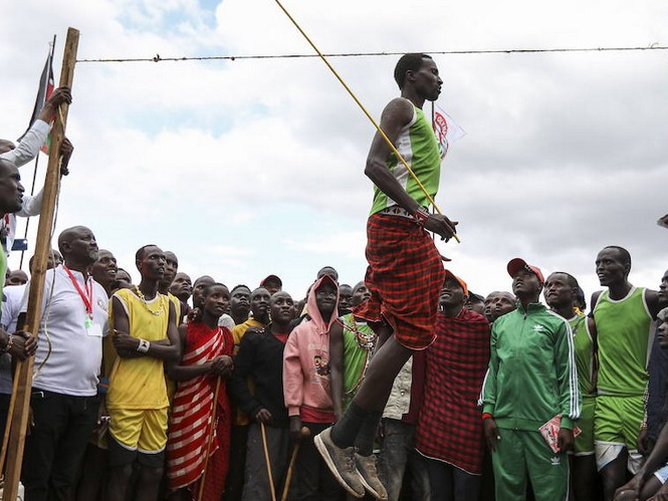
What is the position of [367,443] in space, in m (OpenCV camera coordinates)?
(0.21, 1.18, 5.01)

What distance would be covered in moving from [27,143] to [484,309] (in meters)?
4.13

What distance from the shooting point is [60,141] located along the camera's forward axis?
210 inches

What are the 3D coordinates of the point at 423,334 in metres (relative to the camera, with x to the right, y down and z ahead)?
(0.52, 0.49, 4.73)

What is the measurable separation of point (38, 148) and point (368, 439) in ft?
9.03

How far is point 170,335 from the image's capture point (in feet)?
22.7

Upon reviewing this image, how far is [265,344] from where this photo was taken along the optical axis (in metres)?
7.34

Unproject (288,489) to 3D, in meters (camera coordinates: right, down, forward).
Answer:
(-0.39, 2.09, 7.17)

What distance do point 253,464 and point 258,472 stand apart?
84 mm

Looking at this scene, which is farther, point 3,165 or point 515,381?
point 515,381

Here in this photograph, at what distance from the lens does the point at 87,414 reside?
20.2 ft

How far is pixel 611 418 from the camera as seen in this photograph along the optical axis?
6162 millimetres

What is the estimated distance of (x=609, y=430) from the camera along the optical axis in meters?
6.15

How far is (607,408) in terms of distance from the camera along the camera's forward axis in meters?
6.21

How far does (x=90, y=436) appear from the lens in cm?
651

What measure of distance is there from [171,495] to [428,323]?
3425 millimetres

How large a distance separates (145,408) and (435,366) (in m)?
2.42

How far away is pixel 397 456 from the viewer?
6898 mm

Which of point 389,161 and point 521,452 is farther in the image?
point 521,452

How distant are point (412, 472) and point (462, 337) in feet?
4.05
